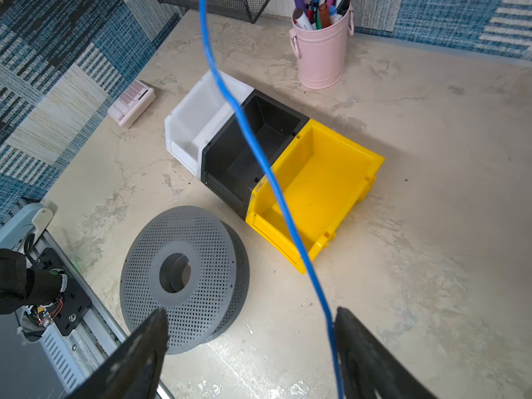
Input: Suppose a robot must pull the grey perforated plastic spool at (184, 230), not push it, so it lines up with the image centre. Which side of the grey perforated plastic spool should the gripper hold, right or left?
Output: right
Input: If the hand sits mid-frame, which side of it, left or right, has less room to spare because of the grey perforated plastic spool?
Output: left
